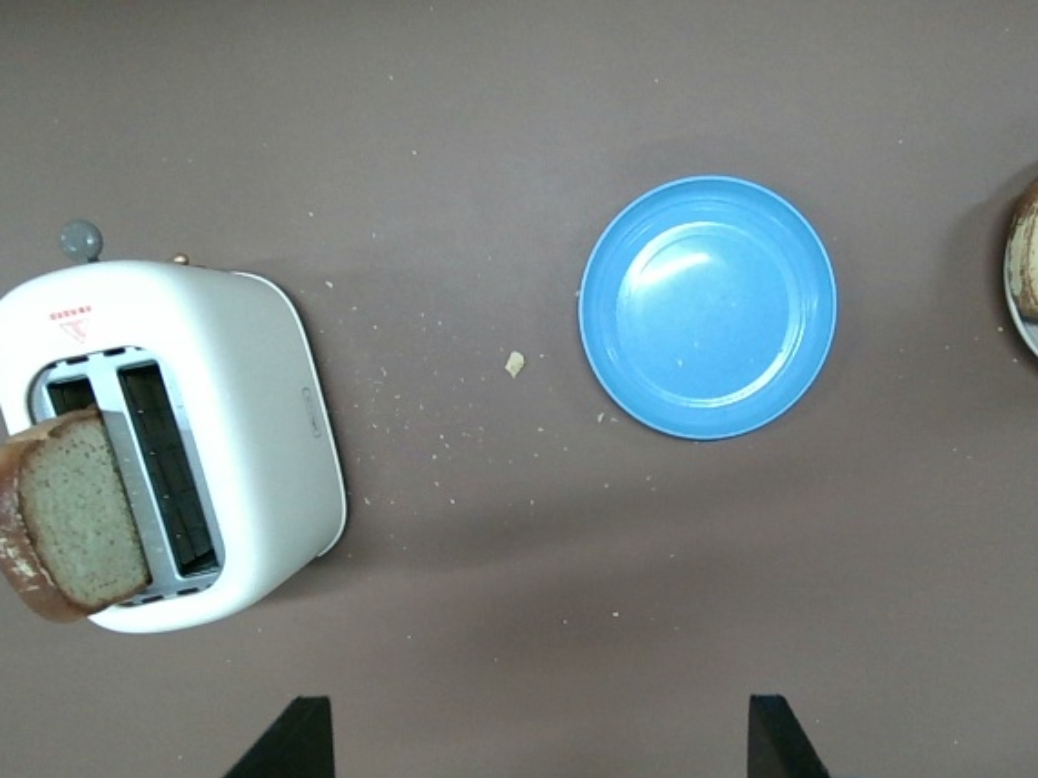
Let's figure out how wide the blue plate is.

About 19.8 cm across.

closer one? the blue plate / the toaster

The toaster, I think.

